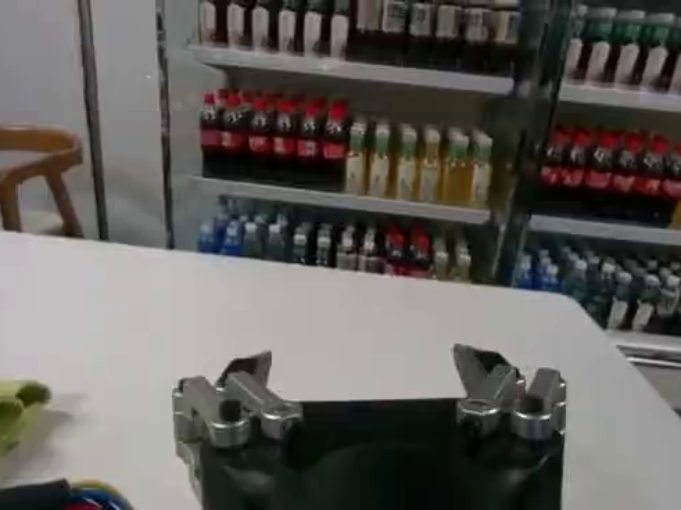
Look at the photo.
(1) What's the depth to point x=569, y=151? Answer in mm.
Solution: 1263 millimeters
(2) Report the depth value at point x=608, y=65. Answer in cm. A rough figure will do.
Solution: 120 centimeters
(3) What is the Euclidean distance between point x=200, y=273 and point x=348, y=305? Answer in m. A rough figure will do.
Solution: 0.20 meters
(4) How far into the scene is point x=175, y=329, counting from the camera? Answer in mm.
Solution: 472 millimeters
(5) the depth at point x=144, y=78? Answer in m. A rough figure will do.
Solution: 1.86 meters
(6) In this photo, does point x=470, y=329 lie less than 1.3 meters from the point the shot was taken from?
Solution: yep
